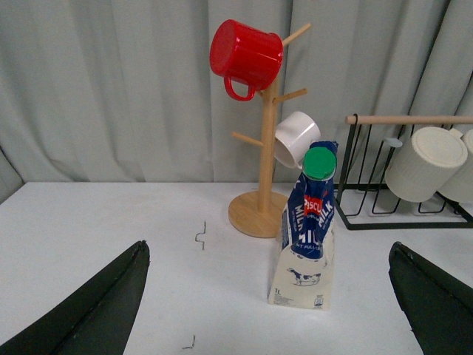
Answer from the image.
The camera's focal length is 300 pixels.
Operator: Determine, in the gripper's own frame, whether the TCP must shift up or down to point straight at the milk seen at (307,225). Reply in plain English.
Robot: Move down.
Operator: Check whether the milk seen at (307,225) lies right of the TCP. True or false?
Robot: true
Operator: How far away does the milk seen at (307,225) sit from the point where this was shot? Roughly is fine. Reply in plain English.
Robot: Looks like 12 inches.
